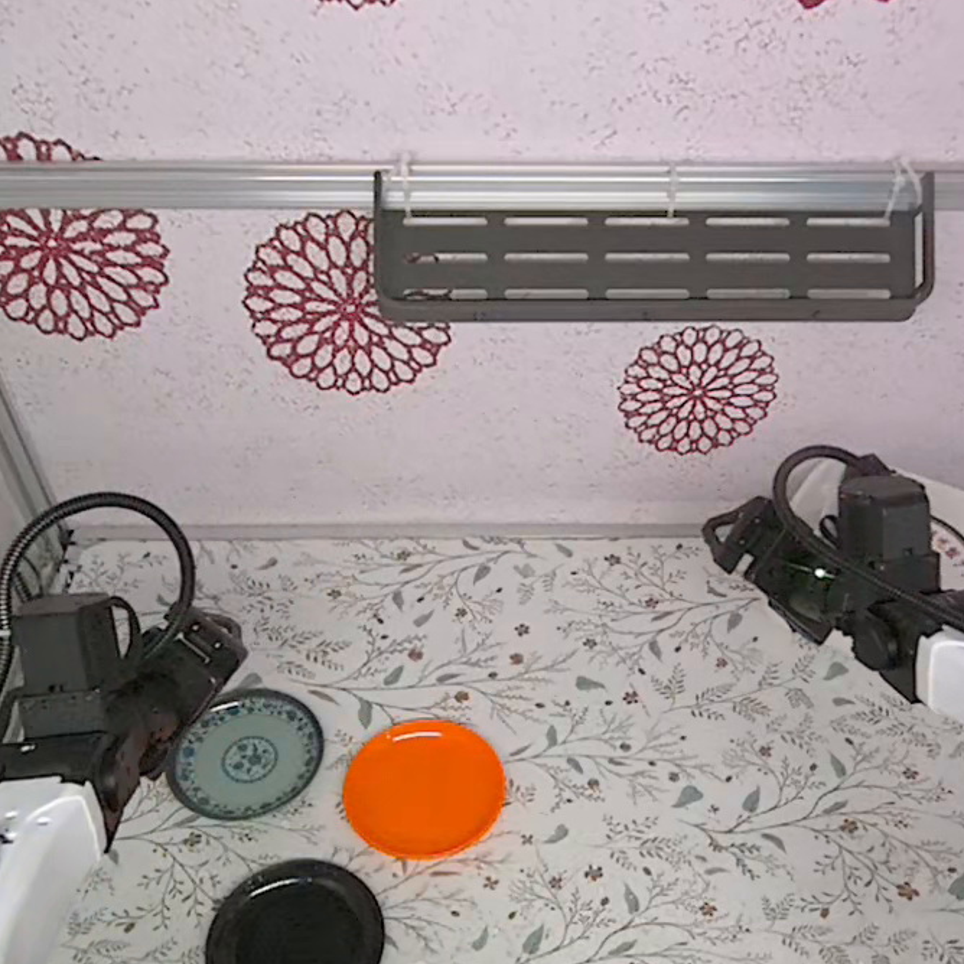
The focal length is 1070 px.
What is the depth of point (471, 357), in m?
1.128
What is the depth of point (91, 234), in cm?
100.5
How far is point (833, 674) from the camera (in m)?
1.115
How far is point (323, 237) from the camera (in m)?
1.012
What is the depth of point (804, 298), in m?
0.959
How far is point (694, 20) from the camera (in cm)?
86.7
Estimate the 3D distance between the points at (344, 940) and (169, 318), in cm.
62.8
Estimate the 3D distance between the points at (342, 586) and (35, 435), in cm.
37.3
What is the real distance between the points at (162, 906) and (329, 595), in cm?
38.4
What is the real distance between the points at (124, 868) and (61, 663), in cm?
37.1
